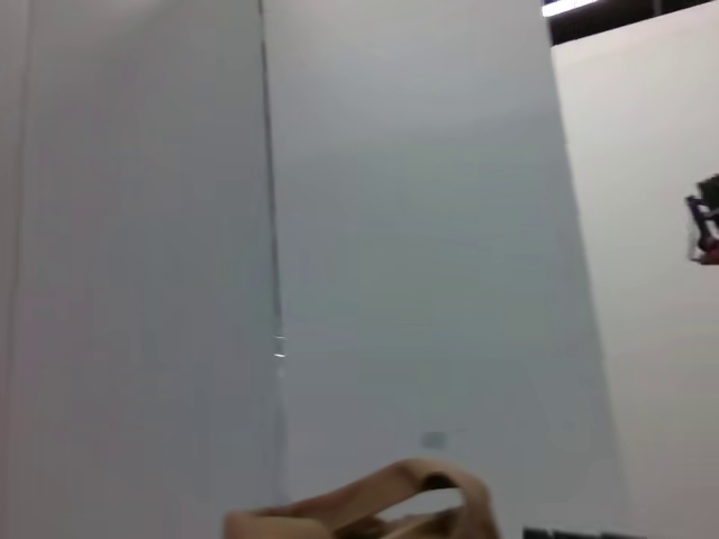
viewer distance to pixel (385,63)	99.0 centimeters
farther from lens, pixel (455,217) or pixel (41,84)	Pixel (455,217)
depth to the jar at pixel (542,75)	Not found
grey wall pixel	(392,224)
